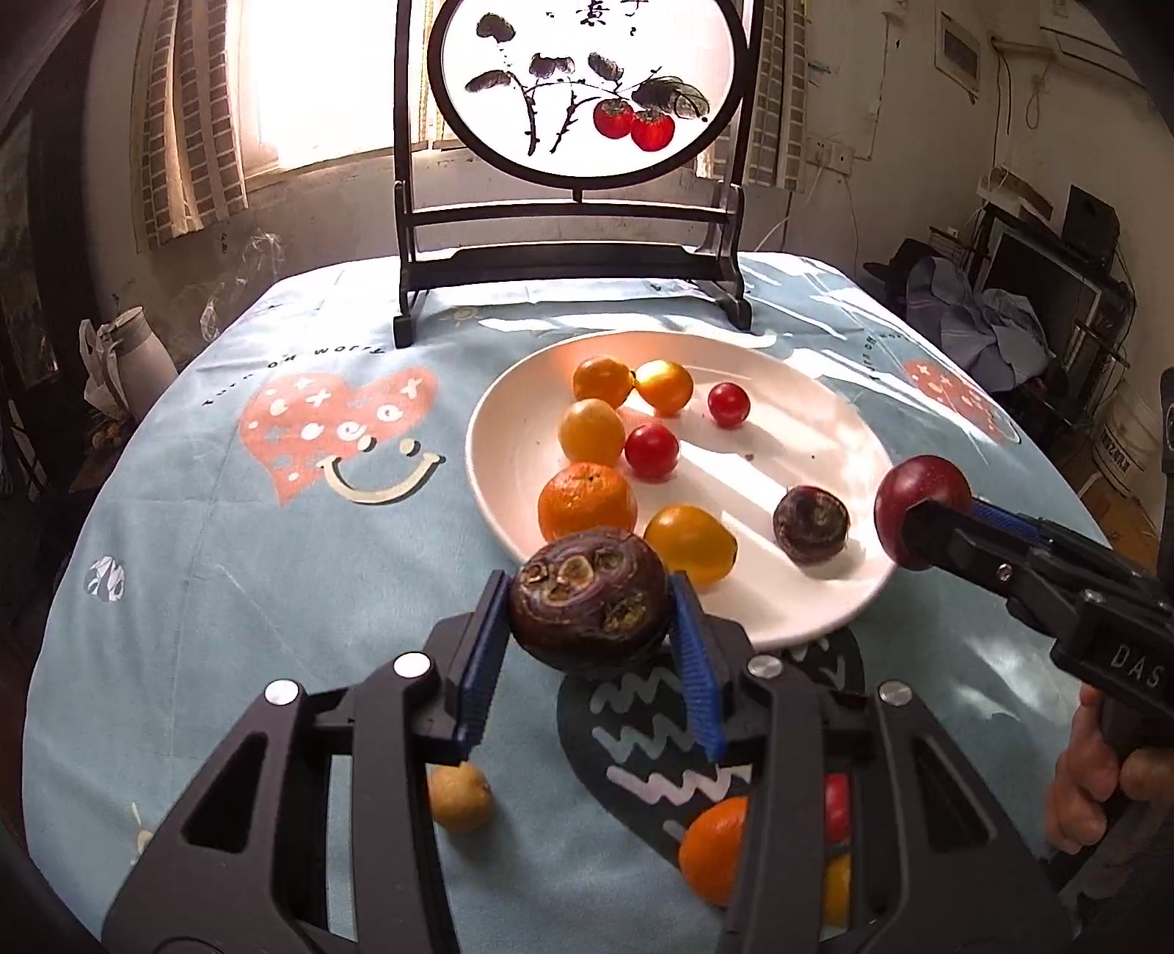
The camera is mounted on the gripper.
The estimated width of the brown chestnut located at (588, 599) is 4.0 centimetres.
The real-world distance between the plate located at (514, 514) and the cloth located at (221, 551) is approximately 17.7 centimetres.
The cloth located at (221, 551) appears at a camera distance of 19.1 centimetres.
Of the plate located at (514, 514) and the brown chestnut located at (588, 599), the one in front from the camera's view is the brown chestnut.
